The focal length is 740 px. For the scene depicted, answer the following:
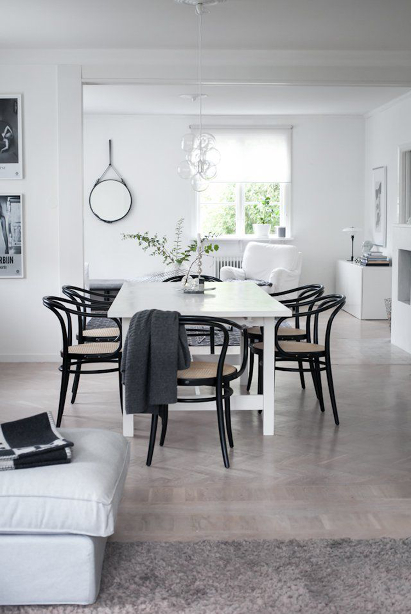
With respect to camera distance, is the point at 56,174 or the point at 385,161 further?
the point at 385,161

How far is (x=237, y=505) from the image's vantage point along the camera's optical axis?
3260 mm

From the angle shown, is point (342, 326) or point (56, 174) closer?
point (56, 174)

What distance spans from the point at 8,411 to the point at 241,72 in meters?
3.66

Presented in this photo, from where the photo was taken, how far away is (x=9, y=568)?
2.34m

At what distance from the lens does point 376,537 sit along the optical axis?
2912 mm

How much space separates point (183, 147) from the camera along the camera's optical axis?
6.25m

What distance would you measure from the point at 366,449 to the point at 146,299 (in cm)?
162

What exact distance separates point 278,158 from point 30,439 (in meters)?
8.92

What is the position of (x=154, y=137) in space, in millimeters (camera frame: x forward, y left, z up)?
(10891, 744, 2484)

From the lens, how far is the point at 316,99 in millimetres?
9414

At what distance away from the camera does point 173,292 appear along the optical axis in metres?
5.12

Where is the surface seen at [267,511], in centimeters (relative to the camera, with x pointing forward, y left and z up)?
(319, -27, -88)

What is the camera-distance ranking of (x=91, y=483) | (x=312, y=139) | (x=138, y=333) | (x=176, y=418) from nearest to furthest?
(x=91, y=483)
(x=138, y=333)
(x=176, y=418)
(x=312, y=139)

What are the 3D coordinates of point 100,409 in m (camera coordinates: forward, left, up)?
(4.96, 0.70, -0.69)

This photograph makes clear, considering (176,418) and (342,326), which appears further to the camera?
(342,326)

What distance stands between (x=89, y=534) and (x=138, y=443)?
1856 mm

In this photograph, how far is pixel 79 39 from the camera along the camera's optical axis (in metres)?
6.18

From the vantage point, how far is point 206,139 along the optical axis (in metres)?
6.20

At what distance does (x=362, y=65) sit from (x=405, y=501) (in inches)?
179

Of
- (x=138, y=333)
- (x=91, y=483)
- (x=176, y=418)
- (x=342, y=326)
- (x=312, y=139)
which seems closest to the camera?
(x=91, y=483)

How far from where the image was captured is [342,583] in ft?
8.19

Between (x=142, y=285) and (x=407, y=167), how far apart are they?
4.33 metres
